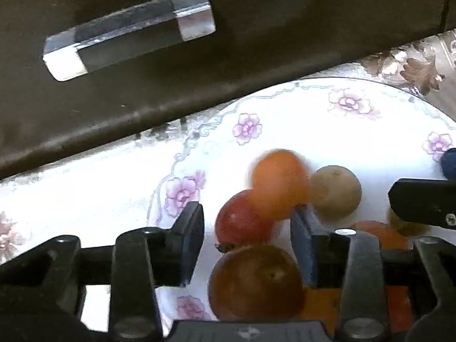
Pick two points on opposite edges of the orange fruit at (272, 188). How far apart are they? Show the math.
Physical size ≈ 3.2 cm
Edge pixels: (254, 202), (305, 165)
Size in the image = √((305 − 254)² + (202 − 165)²) = 63 px
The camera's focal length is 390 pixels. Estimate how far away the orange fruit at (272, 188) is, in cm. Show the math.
Depth = focal length × physical size ÷ size in the image = 390 × 3.2 ÷ 63 = 19.8 cm
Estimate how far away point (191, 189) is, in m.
0.204
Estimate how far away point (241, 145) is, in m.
0.223
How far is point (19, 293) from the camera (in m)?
0.060
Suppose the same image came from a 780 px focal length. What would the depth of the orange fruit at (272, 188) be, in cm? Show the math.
Depth = focal length × physical size ÷ size in the image = 780 × 3.2 ÷ 63 = 39.6 cm
